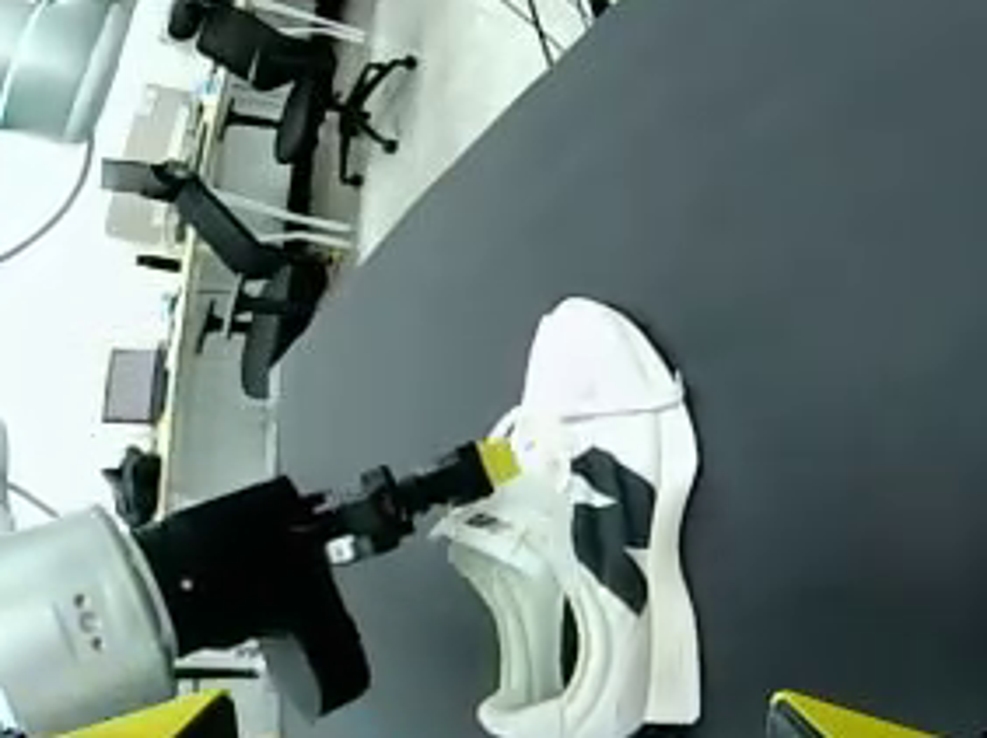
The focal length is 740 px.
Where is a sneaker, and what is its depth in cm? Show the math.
Location: (568, 557)
Endpoints: (439, 526), (680, 526)
Span in pixels = 680 - 439 = 241 px
Real span ≈ 14.2 cm
Depth = focal length × real span / span in pixels = 740 × 14.2 / 241 = 43.6 cm
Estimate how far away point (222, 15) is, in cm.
276.0
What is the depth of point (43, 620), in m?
0.23
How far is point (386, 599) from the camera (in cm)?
78.4
